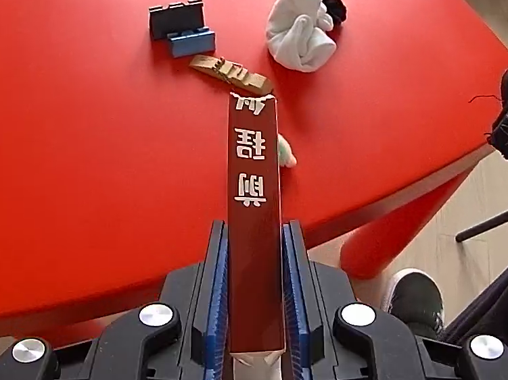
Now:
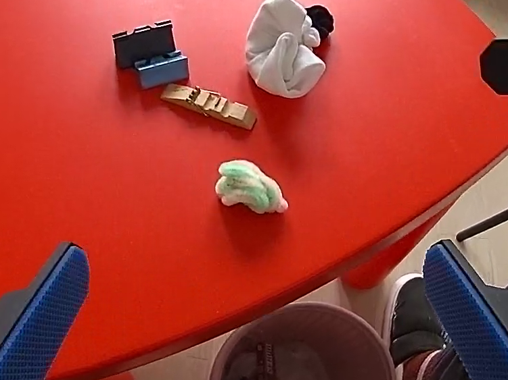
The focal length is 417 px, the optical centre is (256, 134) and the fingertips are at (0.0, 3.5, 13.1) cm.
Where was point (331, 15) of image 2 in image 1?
[344, 6]
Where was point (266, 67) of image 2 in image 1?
[283, 45]
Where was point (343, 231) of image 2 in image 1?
[344, 189]
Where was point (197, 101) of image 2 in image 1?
[221, 70]
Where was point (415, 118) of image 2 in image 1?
[416, 100]
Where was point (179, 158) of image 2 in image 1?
[203, 118]
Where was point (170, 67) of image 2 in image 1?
[199, 39]
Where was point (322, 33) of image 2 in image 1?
[335, 20]
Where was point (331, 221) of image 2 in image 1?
[335, 179]
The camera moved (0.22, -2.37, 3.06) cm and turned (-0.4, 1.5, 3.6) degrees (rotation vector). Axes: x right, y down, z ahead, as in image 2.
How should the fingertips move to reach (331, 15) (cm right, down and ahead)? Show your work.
Match in image 1: (344, 6)
Lens distortion: too large to triangulate
Estimated depth ≈ 29.5 cm
Right of the camera ≈ 5.5 cm
Down from the camera ≈ -8.8 cm
From the fingertips = (right, down, depth) - fingertips = (5.5, -8.8, 29.5) - (0.0, 3.5, 13.1) = (5.5, -12.3, 16.4) cm
Between the fingers? no
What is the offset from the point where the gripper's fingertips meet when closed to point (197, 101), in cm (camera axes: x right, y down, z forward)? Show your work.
Match in image 1: (221, 70)
Lens distortion: small
Without the rotation = (221, 70) rotated by (0.4, -1.5, -3.6) degrees = (206, 70)
Parallax in y = 70 - 101 = -31 px
Pixels from centre = 70 - 134 = -64 px
Depth = (focal length × move down - pixels from centre × move ahead) / parallax = (417 × (-2.37) - (-64) × 3.06) / (-31) = (-988.29 - (-195.84)) / (-31) = -792.45 / (-31) = 25.6 cm
Right of the camera = (x - centre x) × depth / focal length = (197 - 256) × 25.6 / 417 = -3.6 cm
Down from the camera = (y - centre y) × depth / focal length = (101 - 134) × 25.6 / 417 = -2.0 cm
From the fingertips = (right, down, depth) - fingertips = (-3.6, -2.0, 25.6) - (0.0, 3.5, 13.1) = (-3.6, -5.5, 12.5) cm
Between the fingers? no
